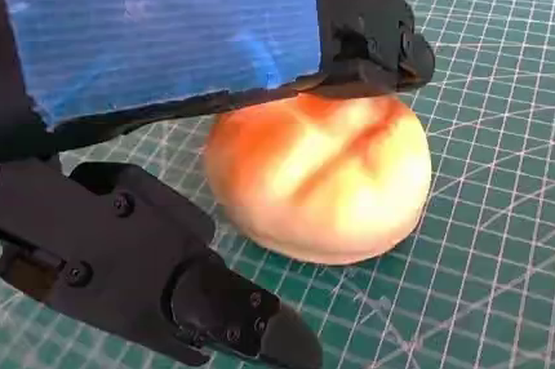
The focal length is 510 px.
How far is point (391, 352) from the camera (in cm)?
15.7
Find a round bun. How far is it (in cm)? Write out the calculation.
Pixel: (323, 178)
Opposite edges: (205, 176), (429, 182)
Apparent size = sqrt((429 - 205)^2 + (182 - 176)^2) = 224 px
Actual size ≈ 7.4 cm
Distance from the camera = focal length * actual size / apparent size = 510 * 7.4 / 224 = 16.8 cm
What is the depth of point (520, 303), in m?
0.162
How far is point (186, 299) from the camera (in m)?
0.088
